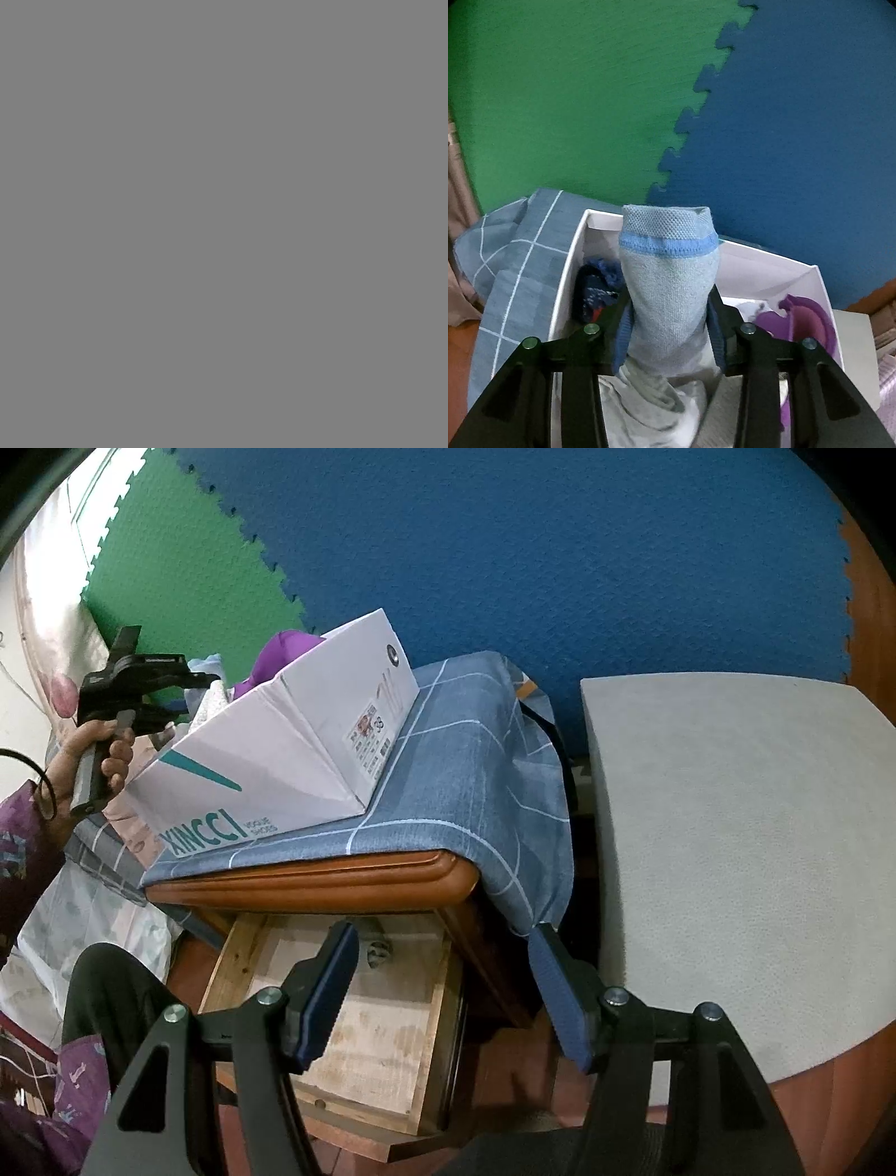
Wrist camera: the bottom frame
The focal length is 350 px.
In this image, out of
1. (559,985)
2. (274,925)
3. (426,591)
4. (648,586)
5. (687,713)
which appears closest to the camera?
(559,985)

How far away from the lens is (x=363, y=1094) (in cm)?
28.4

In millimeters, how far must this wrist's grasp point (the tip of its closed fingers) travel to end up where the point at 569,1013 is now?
63

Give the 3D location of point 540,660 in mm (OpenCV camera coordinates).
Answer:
(147, -259, 452)

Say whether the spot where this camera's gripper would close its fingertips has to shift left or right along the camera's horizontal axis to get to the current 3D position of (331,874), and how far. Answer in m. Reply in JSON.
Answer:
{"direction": "left", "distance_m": 0.071}

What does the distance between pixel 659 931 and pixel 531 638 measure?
0.442m

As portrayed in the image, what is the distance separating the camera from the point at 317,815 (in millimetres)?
238

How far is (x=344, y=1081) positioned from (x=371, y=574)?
67.5 cm

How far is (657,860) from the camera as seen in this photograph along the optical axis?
0.164 m

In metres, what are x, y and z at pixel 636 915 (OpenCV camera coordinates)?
(0.097, 0.040, 0.149)

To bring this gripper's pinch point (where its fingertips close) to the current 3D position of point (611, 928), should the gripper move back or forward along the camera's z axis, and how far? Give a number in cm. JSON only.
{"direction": "forward", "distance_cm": 3.5}

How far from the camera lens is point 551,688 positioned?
0.480 metres

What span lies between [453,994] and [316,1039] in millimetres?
254

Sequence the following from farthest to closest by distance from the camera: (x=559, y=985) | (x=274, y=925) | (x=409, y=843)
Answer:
1. (x=274, y=925)
2. (x=409, y=843)
3. (x=559, y=985)

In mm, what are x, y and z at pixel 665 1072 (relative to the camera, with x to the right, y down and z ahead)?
(95, 101, 96)

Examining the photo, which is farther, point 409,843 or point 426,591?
point 426,591

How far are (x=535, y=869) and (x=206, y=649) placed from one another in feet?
2.580

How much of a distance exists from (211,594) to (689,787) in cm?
80.7

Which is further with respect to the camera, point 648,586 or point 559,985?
point 648,586

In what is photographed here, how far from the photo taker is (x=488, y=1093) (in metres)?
0.447

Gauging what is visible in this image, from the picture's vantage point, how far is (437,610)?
432 mm

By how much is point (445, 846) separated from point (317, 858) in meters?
0.086

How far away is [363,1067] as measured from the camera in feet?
1.016

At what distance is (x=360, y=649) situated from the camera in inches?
10.16

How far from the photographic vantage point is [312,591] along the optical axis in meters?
0.437

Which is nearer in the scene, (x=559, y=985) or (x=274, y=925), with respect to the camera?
(x=559, y=985)

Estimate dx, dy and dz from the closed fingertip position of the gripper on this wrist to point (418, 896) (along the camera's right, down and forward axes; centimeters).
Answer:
(-1.4, -0.2, 6.0)
